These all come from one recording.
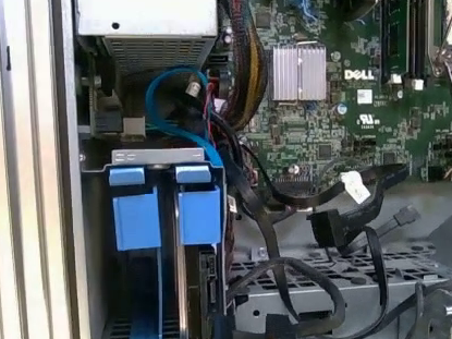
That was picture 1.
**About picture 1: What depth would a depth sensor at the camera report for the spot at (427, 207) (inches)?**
roughly 15.4 in

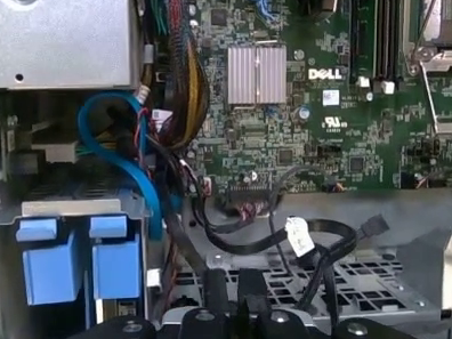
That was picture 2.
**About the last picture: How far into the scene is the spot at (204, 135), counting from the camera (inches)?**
roughly 13.3 in

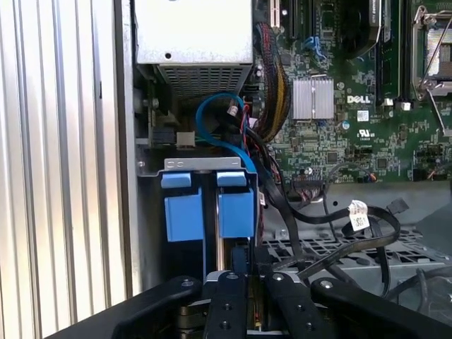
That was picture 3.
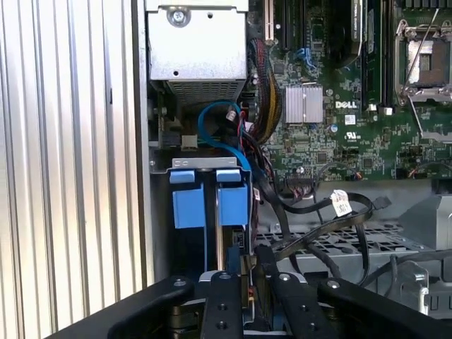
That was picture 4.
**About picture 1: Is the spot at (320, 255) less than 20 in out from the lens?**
yes

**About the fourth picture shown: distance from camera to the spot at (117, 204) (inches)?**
roughly 13.6 in

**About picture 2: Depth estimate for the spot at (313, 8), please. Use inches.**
roughly 11.3 in

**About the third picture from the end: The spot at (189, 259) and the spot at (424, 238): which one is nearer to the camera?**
the spot at (189, 259)

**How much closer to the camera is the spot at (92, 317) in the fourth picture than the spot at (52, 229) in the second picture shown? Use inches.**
4.3 in

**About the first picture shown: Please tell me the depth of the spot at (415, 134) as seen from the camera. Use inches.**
roughly 14.8 in

